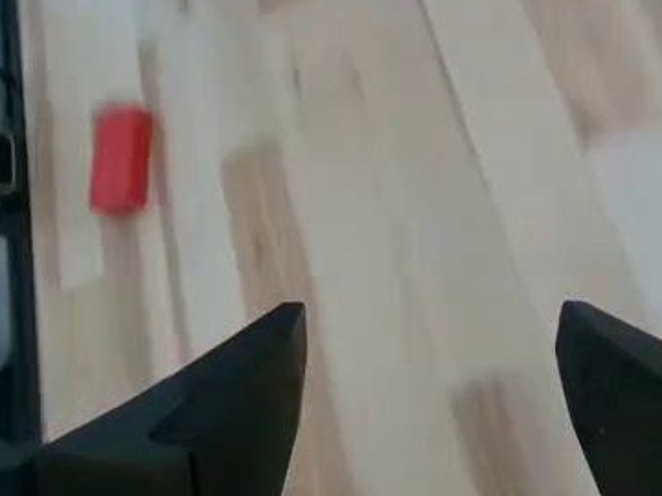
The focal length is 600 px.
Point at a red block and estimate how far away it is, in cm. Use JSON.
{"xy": [122, 160], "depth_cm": 33.4}
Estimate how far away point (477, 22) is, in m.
0.289
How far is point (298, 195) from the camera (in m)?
0.306
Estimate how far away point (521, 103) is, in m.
0.272
